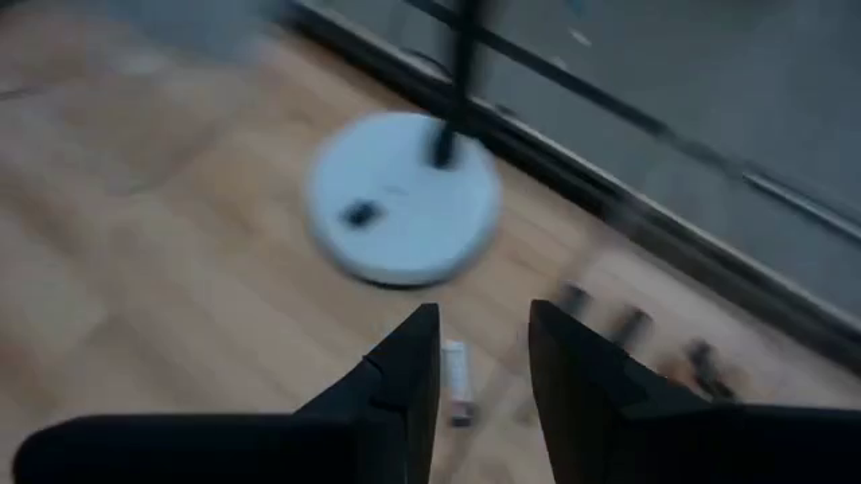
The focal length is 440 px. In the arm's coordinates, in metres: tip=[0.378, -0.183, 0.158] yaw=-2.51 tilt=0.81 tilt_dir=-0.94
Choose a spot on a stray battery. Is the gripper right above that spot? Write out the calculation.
Stray battery: at (458, 379)
Where the gripper would land: (447, 396)
Gap right in the image: about 0.006 m
Gap up in the image: about 0.009 m
Image right, in the arm's axes = (cos(yaw), sin(yaw)) = (cos(-2.51), sin(-2.51)) = (-0.807, -0.590)
Image up, in the arm's axes = (-sin(yaw), cos(yaw)) = (0.590, -0.807)
Move = gap right * image right + gap up * image up = 0.006 * (-0.807, -0.590) + 0.009 * (0.590, -0.807) = (0.000, -0.011) m
Target = tip + move = (0.378, -0.183) + (0.000, -0.011) = (0.378, -0.194) m
Distance to move = sqrt(0.000^2 + (-0.011)^2) = 0.011 m
Lined up (within 0.02 m)? 0.011 < 0.02, so yes
